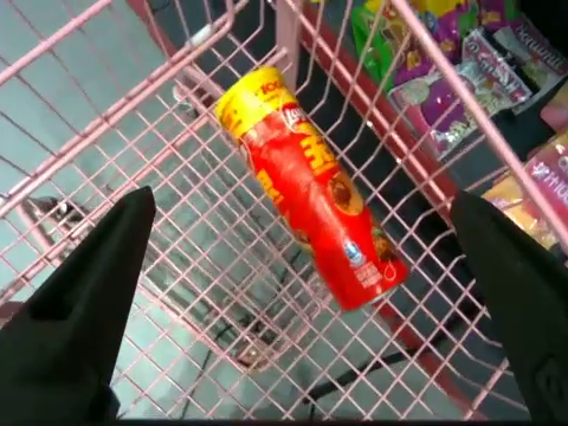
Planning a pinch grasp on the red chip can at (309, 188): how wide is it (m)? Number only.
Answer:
0.056
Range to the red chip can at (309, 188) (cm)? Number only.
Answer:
28.7
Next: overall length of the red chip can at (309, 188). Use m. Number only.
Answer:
0.191
